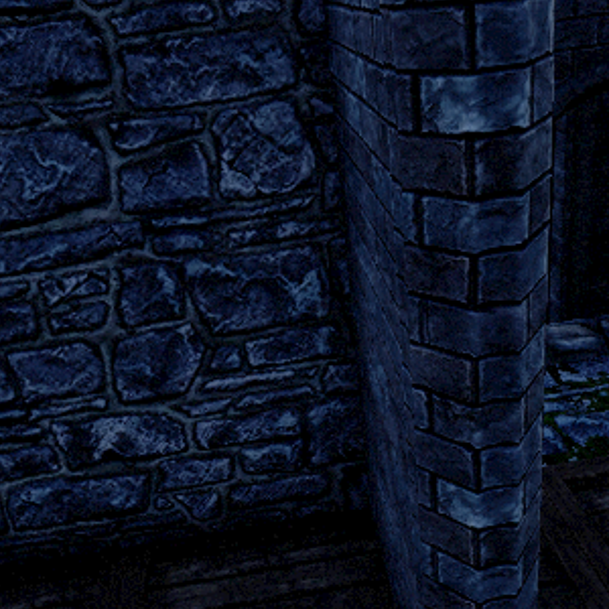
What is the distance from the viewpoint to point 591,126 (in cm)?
649

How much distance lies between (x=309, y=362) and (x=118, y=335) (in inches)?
47.9

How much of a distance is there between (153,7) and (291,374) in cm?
238

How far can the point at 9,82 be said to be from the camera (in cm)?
331

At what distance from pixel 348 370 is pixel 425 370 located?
201 centimetres

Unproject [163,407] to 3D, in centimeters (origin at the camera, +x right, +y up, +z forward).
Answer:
(-92, -64, 433)

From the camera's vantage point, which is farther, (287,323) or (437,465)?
(287,323)

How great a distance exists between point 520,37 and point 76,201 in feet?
8.87

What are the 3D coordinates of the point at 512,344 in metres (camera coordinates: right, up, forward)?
(0.69, -0.12, 2.19)

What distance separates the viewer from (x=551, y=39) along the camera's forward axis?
1.88 meters

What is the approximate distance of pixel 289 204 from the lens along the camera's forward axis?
3.78m

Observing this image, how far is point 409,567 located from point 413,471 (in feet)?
3.06

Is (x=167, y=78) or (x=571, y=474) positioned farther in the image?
(x=571, y=474)

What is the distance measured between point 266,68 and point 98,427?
100 inches

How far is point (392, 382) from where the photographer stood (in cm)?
304

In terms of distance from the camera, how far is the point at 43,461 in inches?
174

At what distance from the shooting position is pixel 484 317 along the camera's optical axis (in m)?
2.13

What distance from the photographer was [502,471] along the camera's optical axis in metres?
2.44

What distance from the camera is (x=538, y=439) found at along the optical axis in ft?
8.43

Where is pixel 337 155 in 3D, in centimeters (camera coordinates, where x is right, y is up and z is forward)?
(19, 87, 366)

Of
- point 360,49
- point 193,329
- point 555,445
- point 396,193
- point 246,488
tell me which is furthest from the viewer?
point 555,445

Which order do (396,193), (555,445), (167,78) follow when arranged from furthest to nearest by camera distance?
(555,445)
(167,78)
(396,193)

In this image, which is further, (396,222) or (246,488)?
(246,488)
